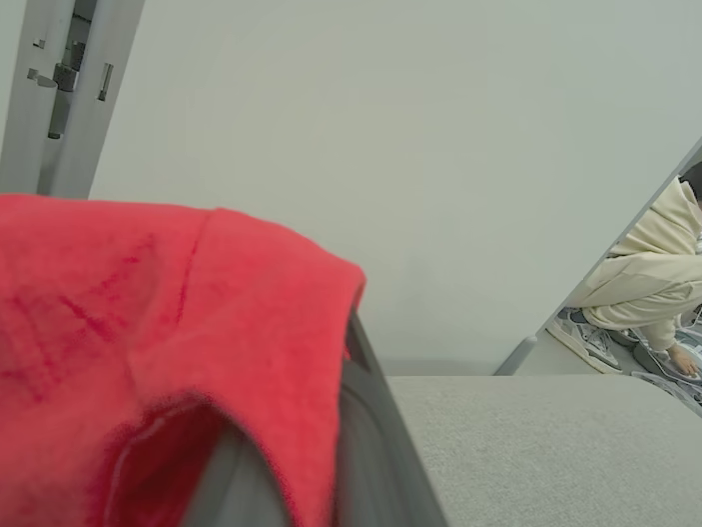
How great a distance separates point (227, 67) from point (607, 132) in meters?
0.631

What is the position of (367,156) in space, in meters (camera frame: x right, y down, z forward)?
(0.021, -0.136, 0.630)

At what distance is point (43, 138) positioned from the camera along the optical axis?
43.6 cm

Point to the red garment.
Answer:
[56, 345]

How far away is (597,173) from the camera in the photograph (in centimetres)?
87.9

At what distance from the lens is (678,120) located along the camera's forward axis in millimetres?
892

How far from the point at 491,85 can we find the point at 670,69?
1.159ft

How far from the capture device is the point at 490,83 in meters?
0.646

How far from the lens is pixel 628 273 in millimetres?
1676

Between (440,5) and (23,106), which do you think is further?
(440,5)

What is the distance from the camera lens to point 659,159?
94.0 centimetres

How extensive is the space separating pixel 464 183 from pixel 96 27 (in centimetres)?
52.5

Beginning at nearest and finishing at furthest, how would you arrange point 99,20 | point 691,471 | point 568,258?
point 99,20 < point 691,471 < point 568,258

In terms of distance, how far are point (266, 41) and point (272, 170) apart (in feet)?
0.486

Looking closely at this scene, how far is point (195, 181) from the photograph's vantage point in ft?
1.767

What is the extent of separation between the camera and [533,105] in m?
0.708

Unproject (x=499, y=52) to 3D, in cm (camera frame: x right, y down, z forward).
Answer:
(18.3, -26.1, 62.3)

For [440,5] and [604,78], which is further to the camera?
[604,78]
